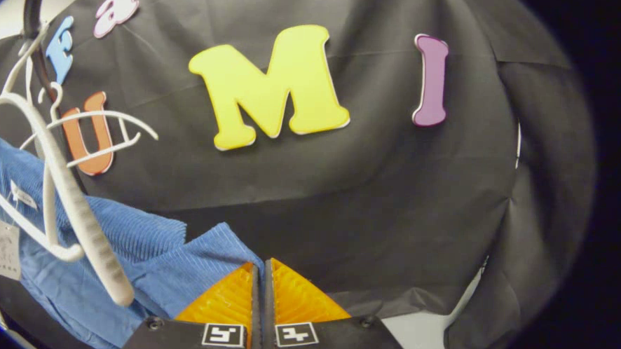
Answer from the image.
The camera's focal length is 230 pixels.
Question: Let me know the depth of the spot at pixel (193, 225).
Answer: The spot at pixel (193, 225) appears at a camera distance of 58.8 cm.

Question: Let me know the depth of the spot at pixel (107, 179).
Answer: The spot at pixel (107, 179) appears at a camera distance of 51.7 cm.

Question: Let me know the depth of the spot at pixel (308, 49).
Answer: The spot at pixel (308, 49) appears at a camera distance of 46.2 cm.

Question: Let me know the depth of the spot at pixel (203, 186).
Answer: The spot at pixel (203, 186) appears at a camera distance of 55.5 cm.

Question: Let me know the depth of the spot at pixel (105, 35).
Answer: The spot at pixel (105, 35) appears at a camera distance of 35.8 cm.

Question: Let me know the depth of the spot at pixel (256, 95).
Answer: The spot at pixel (256, 95) appears at a camera distance of 49.3 cm.

